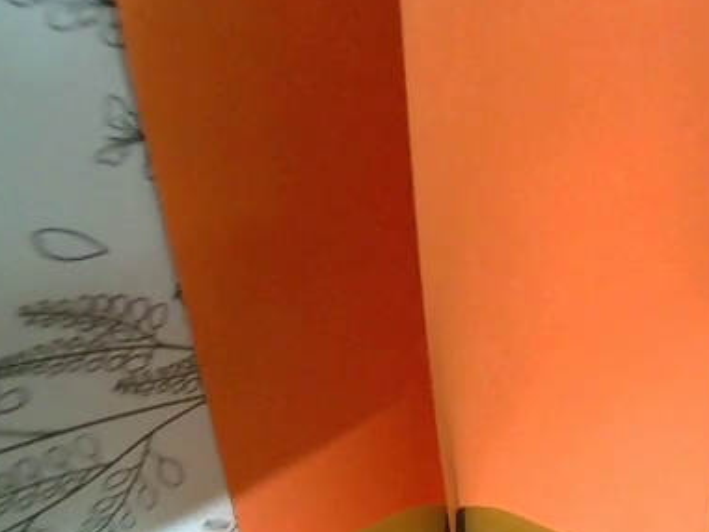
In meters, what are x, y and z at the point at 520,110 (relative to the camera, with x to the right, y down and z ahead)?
(0.024, -0.022, 0.102)

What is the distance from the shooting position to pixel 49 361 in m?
0.083

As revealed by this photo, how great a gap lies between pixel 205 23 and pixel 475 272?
51mm

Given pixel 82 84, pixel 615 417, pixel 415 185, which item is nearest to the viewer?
pixel 82 84

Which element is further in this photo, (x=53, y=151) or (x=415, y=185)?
(x=415, y=185)

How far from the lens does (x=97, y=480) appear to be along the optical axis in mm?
90

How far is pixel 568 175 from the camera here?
4.37 inches

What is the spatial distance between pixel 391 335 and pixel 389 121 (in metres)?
0.030

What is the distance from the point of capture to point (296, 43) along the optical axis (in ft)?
0.276

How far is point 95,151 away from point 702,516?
0.161 meters

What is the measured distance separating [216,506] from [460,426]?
0.121 ft

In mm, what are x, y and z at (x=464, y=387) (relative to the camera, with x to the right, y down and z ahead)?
(17, 19, 110)

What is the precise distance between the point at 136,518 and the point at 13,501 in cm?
1.5

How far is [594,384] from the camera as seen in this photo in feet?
0.425

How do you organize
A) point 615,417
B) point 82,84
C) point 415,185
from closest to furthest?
point 82,84 < point 415,185 < point 615,417

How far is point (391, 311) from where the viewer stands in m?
0.102

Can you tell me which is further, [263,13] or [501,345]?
[501,345]

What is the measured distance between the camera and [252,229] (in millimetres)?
89

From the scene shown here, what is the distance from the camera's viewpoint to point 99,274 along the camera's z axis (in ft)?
0.271

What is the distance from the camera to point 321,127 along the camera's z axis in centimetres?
8.9

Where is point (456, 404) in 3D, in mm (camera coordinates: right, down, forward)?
(16, 21, 109)

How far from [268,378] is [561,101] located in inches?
2.29

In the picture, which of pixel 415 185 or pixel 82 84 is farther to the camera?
pixel 415 185
